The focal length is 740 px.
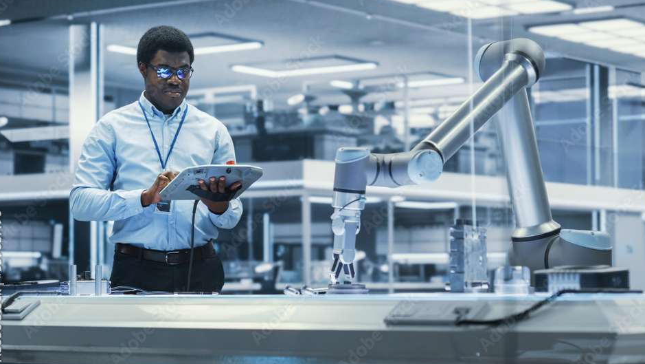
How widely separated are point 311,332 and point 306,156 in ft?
19.5

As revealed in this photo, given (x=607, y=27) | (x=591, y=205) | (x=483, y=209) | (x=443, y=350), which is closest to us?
(x=443, y=350)

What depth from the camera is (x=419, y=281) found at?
7.20 m

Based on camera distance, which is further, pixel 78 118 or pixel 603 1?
pixel 78 118

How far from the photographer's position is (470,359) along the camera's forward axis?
102 centimetres

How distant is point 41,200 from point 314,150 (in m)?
2.84

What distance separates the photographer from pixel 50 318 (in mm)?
1319

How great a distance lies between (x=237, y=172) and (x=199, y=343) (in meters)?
0.39

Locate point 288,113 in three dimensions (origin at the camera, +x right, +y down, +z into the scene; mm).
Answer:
(-342, -677, 7318)

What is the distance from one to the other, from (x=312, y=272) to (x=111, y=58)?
4059mm

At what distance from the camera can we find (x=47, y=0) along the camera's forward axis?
674 centimetres

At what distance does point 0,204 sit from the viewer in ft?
25.7

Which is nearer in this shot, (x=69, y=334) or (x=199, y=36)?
(x=69, y=334)

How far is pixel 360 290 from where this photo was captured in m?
1.27

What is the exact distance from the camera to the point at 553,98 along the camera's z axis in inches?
127

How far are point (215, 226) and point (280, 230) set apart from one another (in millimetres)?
5222

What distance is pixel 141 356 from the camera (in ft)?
3.98

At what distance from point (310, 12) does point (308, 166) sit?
1604mm

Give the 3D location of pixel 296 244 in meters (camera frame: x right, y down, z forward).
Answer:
(-0.25, 0.59, 6.92)

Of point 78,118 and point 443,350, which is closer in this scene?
point 443,350

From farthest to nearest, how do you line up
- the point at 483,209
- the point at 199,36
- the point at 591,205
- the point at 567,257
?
the point at 199,36, the point at 483,209, the point at 591,205, the point at 567,257

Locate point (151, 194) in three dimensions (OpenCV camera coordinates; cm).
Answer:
(-37, 3, 160)

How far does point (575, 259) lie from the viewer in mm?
1221
